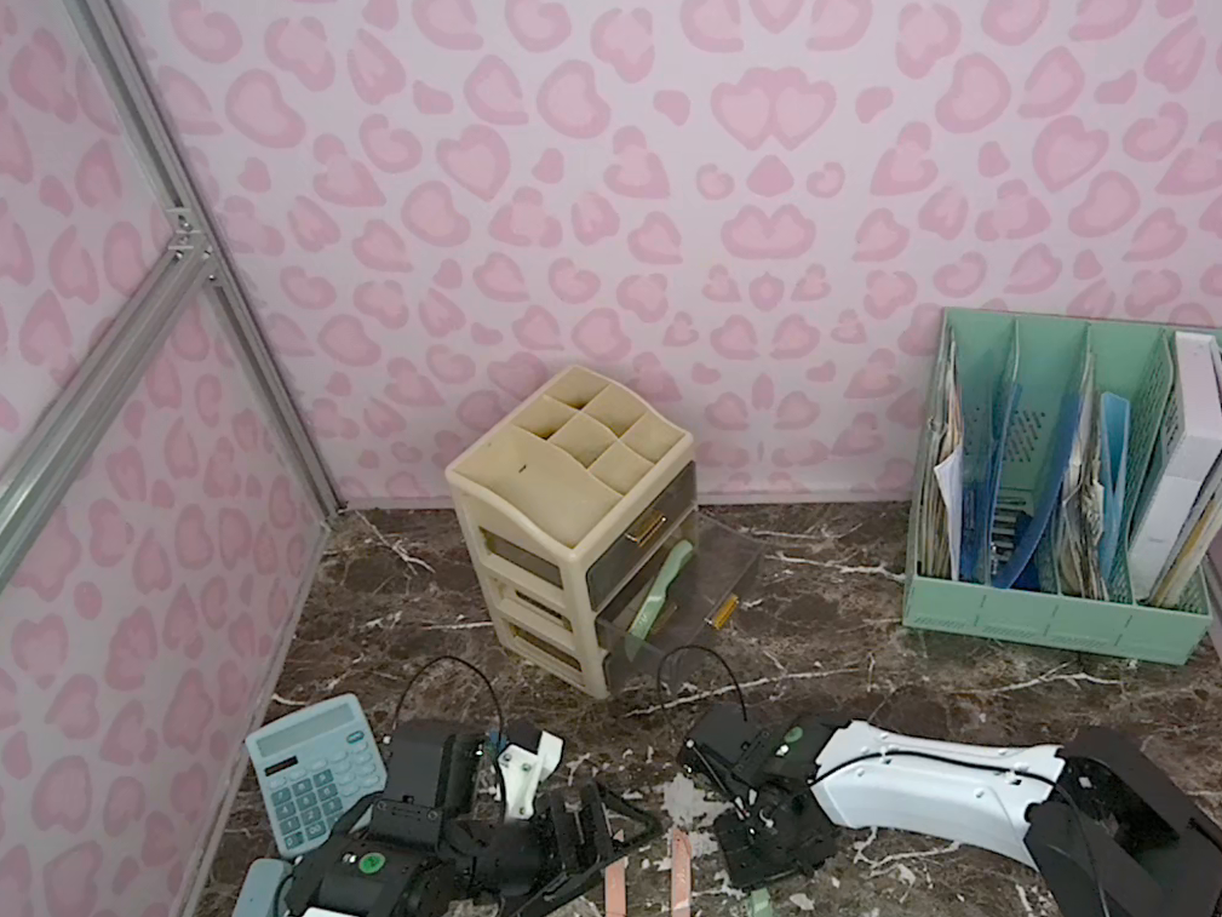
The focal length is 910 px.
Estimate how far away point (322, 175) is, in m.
0.932
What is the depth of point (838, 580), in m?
1.150
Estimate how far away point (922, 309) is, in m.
1.060
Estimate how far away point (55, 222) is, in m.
0.789
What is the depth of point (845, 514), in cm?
122.7
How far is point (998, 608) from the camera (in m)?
1.044
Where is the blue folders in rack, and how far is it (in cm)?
(988, 442), 98.6 cm
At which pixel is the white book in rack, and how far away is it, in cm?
(1215, 436), 92.5 cm
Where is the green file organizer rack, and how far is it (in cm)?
(1071, 471), 95.2 cm
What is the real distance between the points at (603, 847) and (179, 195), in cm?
77.6
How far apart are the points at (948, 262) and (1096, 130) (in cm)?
18.7
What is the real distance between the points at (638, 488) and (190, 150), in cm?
56.3
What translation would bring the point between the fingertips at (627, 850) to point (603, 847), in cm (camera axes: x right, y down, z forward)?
-0.8, -3.3, -9.9
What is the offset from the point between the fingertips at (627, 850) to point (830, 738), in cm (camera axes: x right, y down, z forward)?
15.9, -11.4, -10.4
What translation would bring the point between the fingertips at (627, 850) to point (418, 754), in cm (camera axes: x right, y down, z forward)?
-12.8, -11.2, -15.0
